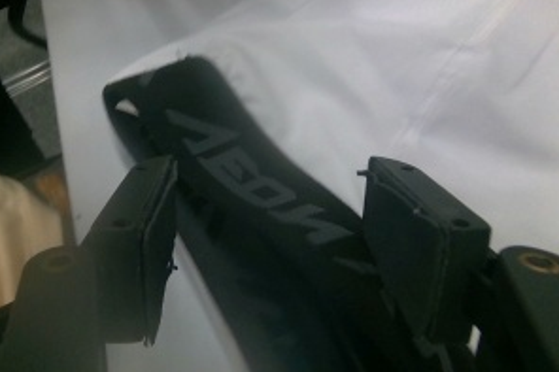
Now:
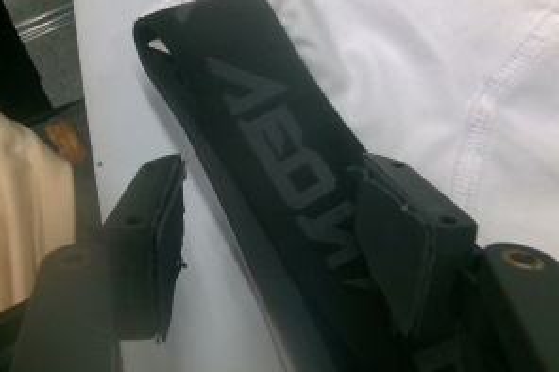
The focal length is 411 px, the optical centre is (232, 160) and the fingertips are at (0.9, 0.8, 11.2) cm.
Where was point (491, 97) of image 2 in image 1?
[414, 130]
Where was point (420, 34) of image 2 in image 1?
[348, 82]
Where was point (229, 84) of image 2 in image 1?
[188, 131]
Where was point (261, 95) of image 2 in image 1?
[217, 139]
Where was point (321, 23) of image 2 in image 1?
[264, 81]
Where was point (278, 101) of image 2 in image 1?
[232, 143]
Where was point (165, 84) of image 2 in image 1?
[132, 139]
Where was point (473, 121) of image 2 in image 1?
[400, 152]
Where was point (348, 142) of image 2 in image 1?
[298, 171]
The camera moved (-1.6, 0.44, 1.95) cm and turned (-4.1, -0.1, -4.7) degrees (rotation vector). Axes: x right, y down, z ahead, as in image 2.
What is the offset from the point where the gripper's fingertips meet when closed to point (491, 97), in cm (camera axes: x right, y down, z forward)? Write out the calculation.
Same point in image 1: (414, 130)
Lens distortion: small
Without the rotation = (414, 130) rotated by (4.1, 0.1, 4.7) degrees = (419, 115)
Parallax in x = 419 − 491 = -72 px
Pixels from centre = 419 − 232 = 187 px
Depth = (focal length × move right − pixels from centre × move ahead) ÷ parallax = (411 × (-1.6) − 187 × 1.95) ÷ (-72) = (-657.6 − 364.65) ÷ (-72) = -1022.25 ÷ (-72) = 14.2 cm
Right of the camera = (x − centre x) × depth ÷ focal length = (491 − 232) × 14.2 ÷ 411 = 8.9 cm
Down from the camera = (y − centre y) × depth ÷ focal length = (97 − 160) × 14.2 ÷ 411 = -2.2 cm
Offset = (right, down, depth) − fingertips = (8.9, -2.2, 14.2) − (0.9, 0.8, 11.2) = (8.0, -3.0, 3.0) cm
Between the fingers? no
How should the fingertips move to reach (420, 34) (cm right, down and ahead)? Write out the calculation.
Same point in image 1: (348, 82)
Lens distortion: small
Without the rotation = (348, 82) rotated by (4.1, 0.1, 4.7) degrees = (358, 61)
Parallax in x = 358 − 420 = -62 px
Pixels from centre = 358 − 232 = 126 px
Depth = (focal length × move right − pixels from centre × move ahead) ÷ parallax = (411 × (-1.6) − 126 × 1.95) ÷ (-62) = (-657.6 − 245.7) ÷ (-62) = -903.3 ÷ (-62) = 14.6 cm
Right of the camera = (x − centre x) × depth ÷ focal length = (420 − 232) × 14.6 ÷ 411 = 6.7 cm
Down from the camera = (y − centre y) × depth ÷ focal length = (34 − 160) × 14.6 ÷ 411 = -4.5 cm
Offset = (right, down, depth) − fingertips = (6.7, -4.5, 14.6) − (0.9, 0.8, 11.2) = (5.8, -5.3, 3.4) cm
Between the fingers? no
